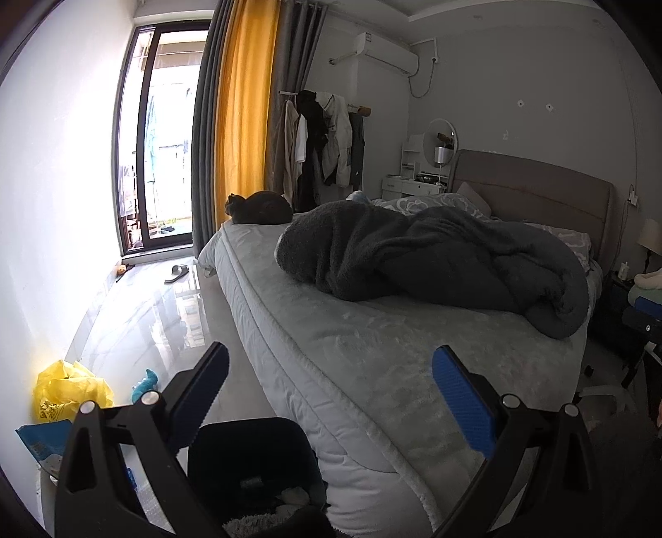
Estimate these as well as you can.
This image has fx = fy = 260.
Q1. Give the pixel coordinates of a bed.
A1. <372, 364>

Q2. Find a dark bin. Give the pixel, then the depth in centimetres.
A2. <252, 467>, 44.8 cm

